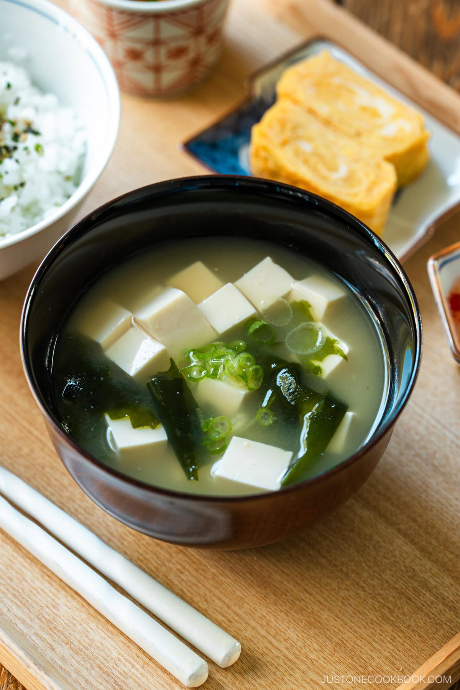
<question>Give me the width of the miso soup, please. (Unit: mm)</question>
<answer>A grasp on the miso soup requires a jaw opening of about 97 millimetres.</answer>
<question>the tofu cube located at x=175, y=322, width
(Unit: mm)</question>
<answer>The estimated width of the tofu cube located at x=175, y=322 is 22 millimetres.</answer>
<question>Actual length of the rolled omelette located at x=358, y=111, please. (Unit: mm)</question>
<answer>The true length of the rolled omelette located at x=358, y=111, not its pixel size, is 62 millimetres.</answer>
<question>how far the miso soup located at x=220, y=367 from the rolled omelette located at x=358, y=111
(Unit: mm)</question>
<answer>The estimated distance from the rolled omelette located at x=358, y=111 to the miso soup located at x=220, y=367 is 140 millimetres.</answer>
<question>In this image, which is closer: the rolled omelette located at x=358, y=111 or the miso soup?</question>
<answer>Checking the rolled omelette located at x=358, y=111 against the miso soup, the one with less depth is the miso soup.</answer>
